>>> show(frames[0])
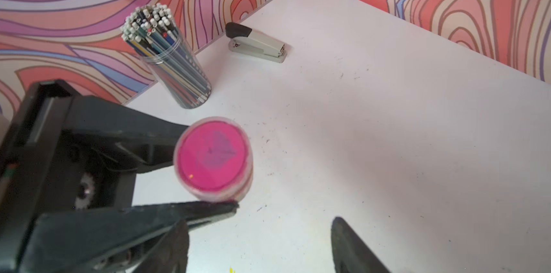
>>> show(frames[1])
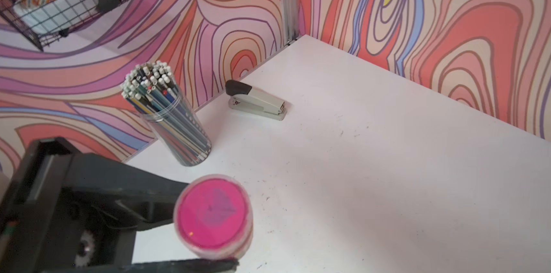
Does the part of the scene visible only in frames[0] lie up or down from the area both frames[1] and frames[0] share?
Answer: Down.
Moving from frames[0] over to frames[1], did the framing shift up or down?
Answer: Up.
